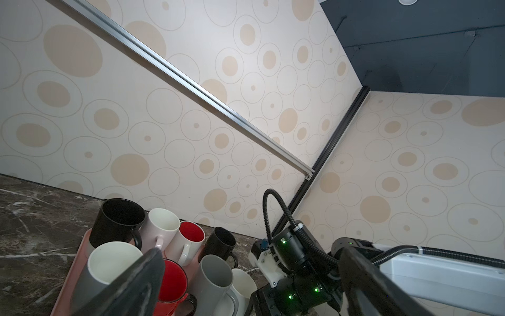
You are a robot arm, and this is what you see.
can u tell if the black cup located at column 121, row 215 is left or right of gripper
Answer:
left
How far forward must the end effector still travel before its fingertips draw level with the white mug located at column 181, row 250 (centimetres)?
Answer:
24.7 centimetres
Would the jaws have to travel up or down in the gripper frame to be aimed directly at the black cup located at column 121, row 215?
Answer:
down
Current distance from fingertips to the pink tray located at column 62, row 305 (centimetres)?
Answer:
39.3 centimetres
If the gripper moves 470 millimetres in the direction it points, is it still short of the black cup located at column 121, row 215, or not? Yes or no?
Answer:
no
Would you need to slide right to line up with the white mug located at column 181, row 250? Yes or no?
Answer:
no
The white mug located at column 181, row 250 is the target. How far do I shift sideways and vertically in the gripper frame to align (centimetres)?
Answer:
left 17.9 centimetres / down 32.3 centimetres
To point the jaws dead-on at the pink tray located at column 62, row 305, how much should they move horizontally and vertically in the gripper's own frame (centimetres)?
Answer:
left 30.1 centimetres / down 23.6 centimetres
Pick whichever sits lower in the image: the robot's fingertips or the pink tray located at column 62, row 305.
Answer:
the pink tray located at column 62, row 305
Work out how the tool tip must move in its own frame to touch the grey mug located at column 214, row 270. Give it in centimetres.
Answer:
left 8.3 centimetres / down 31.9 centimetres / forward 19.5 centimetres
